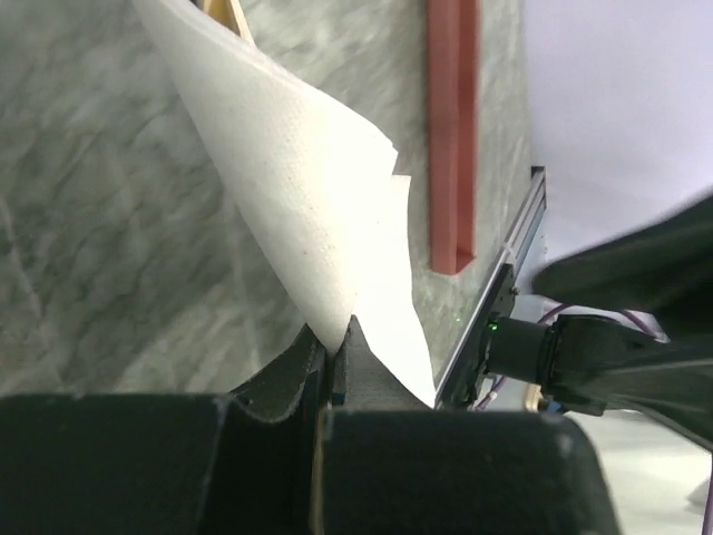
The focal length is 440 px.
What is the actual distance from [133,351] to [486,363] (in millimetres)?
383

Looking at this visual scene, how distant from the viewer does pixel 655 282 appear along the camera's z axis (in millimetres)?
158

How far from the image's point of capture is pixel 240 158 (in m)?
0.079

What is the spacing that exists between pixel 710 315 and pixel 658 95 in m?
0.447

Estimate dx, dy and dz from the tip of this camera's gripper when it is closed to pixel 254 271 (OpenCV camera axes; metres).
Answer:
(-0.038, -0.017, 0.043)

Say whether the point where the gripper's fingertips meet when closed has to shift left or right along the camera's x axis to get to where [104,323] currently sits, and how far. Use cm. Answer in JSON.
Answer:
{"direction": "left", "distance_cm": 7.6}

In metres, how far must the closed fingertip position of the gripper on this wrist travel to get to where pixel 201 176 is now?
0.075

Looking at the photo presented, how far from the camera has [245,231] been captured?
0.185 m

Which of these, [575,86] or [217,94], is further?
[575,86]

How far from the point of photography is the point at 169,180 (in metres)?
0.153

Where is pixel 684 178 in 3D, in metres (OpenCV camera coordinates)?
(0.413, -0.114, 0.540)

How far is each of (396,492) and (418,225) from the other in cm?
29.6

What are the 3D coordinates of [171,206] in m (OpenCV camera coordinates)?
(-0.066, -0.023, 0.155)

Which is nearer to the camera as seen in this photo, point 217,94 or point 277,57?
point 217,94

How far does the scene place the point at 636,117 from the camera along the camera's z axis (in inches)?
20.46

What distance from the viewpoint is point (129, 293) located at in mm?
147

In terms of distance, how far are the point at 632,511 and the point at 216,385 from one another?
1535 millimetres

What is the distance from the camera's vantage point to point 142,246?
5.83 inches

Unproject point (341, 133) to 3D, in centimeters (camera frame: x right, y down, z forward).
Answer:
(-0.3, -2.6, 8.1)

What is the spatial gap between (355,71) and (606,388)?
0.192 m

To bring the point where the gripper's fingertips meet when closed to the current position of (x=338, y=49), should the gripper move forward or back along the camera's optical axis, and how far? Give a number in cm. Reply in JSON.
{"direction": "forward", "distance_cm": 6.8}

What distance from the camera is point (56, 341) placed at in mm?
130

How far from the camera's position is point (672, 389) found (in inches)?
4.98

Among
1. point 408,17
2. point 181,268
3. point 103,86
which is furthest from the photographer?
point 408,17

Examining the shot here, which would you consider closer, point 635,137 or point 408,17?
point 408,17

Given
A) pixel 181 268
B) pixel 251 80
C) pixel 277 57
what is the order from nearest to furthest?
pixel 251 80 → pixel 181 268 → pixel 277 57

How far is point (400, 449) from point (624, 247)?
0.139 meters
